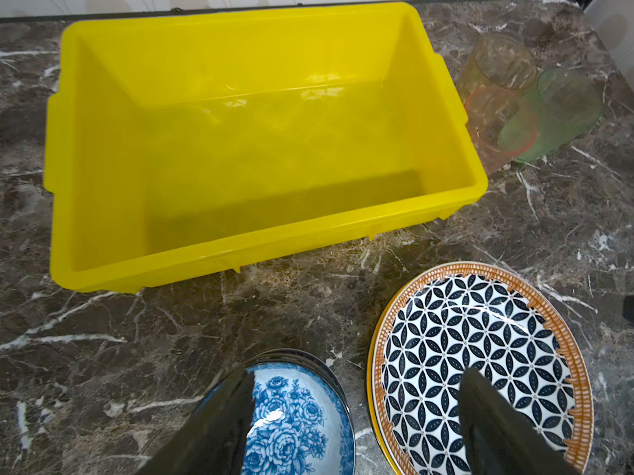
If the camera pans left, will the black-white geometric plate at (466, 316) drift toward the middle of the frame?
no
If the image were flipped top to bottom before planning, on which side, left or right, would the black-white geometric plate at (466, 316) appear?
right
